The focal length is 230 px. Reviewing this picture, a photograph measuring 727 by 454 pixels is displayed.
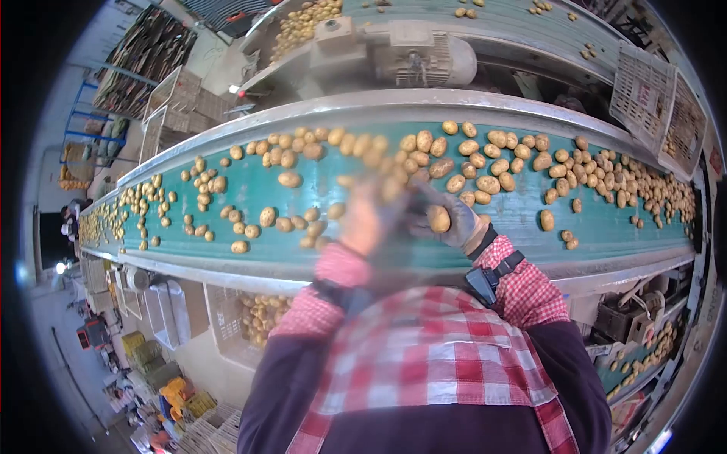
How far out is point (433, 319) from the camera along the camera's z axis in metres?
0.254

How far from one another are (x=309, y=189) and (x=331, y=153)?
0.353 feet

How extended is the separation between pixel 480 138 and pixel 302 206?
1.552ft

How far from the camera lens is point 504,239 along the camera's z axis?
378 millimetres

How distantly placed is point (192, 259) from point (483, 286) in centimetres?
85.0

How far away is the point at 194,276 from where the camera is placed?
1.919 ft

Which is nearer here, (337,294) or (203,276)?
(337,294)

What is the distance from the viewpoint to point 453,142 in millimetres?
498

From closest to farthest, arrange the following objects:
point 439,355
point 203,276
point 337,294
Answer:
1. point 439,355
2. point 337,294
3. point 203,276

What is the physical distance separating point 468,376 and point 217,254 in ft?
2.420

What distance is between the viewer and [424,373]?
185 millimetres

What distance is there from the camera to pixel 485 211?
50.8 cm

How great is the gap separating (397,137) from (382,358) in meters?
0.461

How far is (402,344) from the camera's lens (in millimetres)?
224

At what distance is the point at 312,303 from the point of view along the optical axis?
1.145 ft

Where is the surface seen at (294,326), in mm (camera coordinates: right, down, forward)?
(-127, 144, 327)

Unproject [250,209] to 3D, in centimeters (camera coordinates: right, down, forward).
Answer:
(-35.9, -7.1, 59.5)

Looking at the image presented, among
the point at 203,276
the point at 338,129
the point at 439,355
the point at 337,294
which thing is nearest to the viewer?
the point at 439,355

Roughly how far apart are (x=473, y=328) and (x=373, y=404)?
136 mm

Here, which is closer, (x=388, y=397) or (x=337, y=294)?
(x=388, y=397)

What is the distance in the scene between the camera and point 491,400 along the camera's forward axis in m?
0.146

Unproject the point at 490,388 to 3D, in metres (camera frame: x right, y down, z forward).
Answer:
(0.102, 0.138, 0.156)
